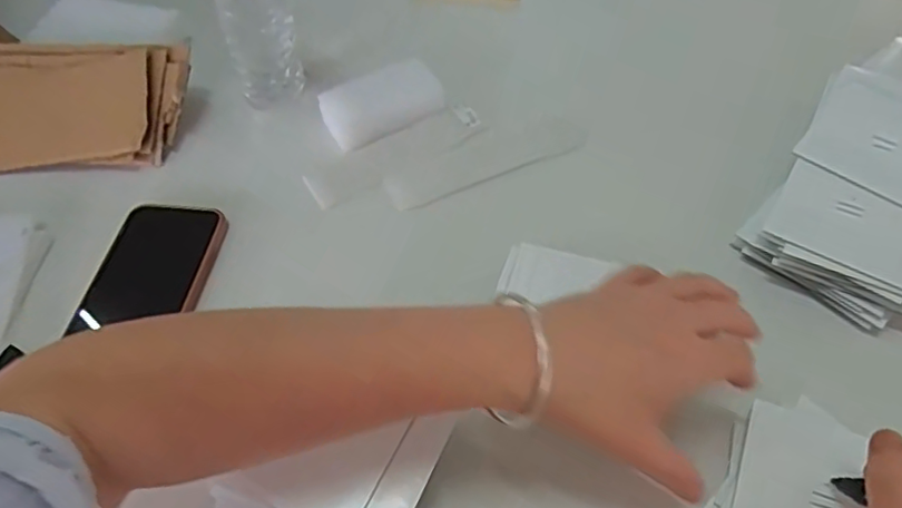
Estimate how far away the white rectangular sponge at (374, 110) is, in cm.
53.2
